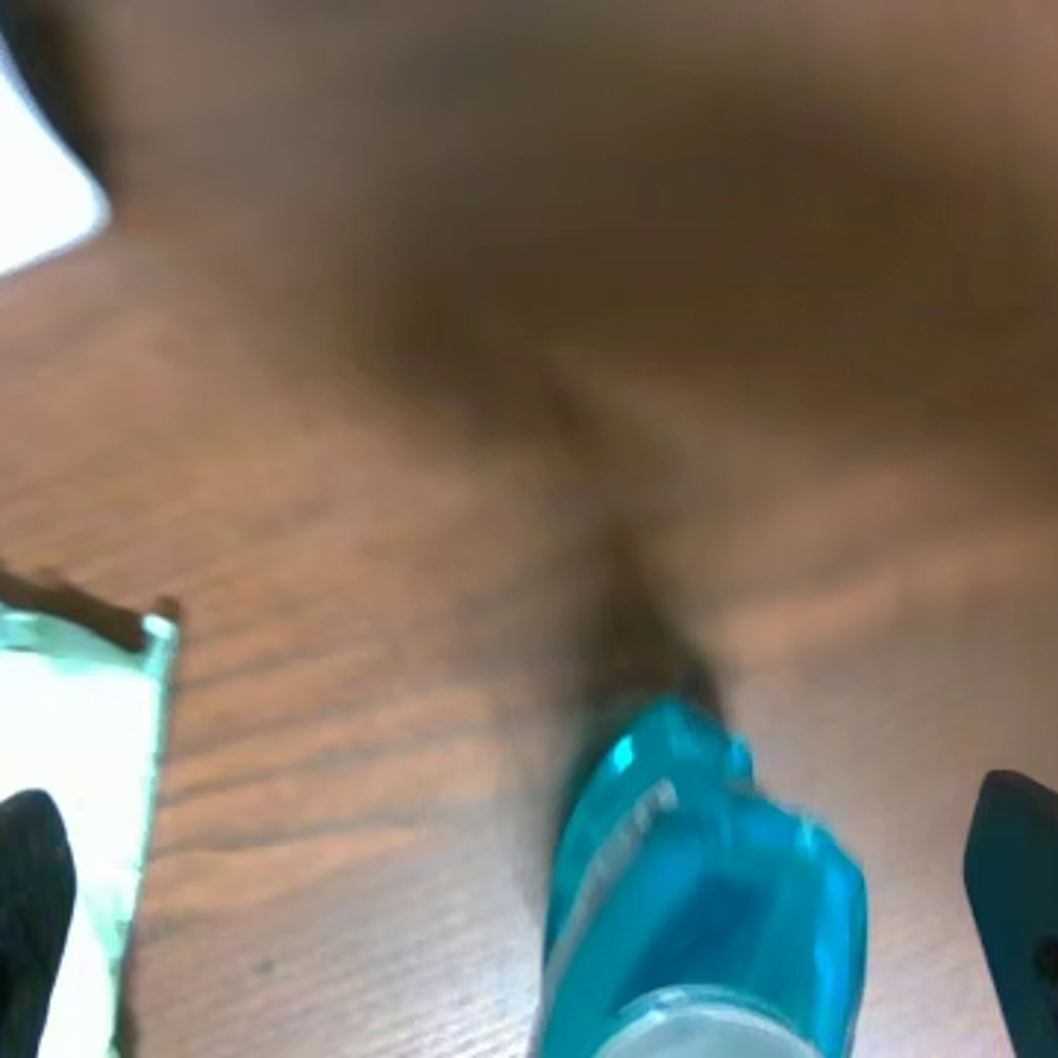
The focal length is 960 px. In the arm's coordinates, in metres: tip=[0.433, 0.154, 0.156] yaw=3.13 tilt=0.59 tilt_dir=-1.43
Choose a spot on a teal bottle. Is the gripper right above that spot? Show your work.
Teal bottle: at (706, 909)
Spot straight below the gripper: (565, 750)
Offset right in the picture ≈ 0.023 m
Offset up in the picture ≈ -0.011 m
Picture right, in the arm's axes = (cos(yaw), sin(yaw)) = (cos(3.13), sin(3.13)) = (-1.000, 0.012)
Picture up, in the arm's axes = (-sin(yaw), cos(yaw)) = (-0.012, -1.000)
Move = offset right · picture right + offset up · picture up = 0.023 · (-1.000, 0.012) + (-0.011) · (-0.012, -1.000) = (-0.023, 0.011) m
Target = tip + move = (0.433, 0.154) + (-0.023, 0.011) = (0.410, 0.165) m
Length of the move = √((-0.023)² + 0.011²) = 0.025 m
Lined up (within 0.02 m)? 0.025 ≥ 0.02, so no
